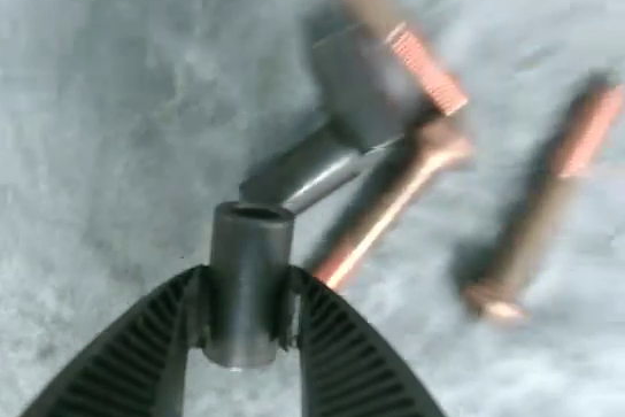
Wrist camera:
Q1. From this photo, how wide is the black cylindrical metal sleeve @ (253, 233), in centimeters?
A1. 1.8 cm

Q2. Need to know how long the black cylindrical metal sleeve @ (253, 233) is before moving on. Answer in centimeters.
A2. 3.8 cm

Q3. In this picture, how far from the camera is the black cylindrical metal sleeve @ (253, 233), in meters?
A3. 0.116 m

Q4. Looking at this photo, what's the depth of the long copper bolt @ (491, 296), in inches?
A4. 5.8 in

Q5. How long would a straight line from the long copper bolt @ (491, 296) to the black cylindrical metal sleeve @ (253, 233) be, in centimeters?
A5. 7.7 cm

